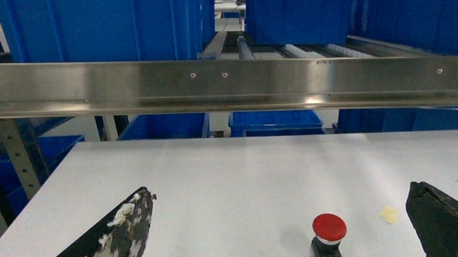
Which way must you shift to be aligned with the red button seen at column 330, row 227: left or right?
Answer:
right
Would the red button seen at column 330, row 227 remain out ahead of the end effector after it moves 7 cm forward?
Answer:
yes
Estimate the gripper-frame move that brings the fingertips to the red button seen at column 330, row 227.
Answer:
7.5 cm to the right, 20.7 cm down, 17.0 cm forward
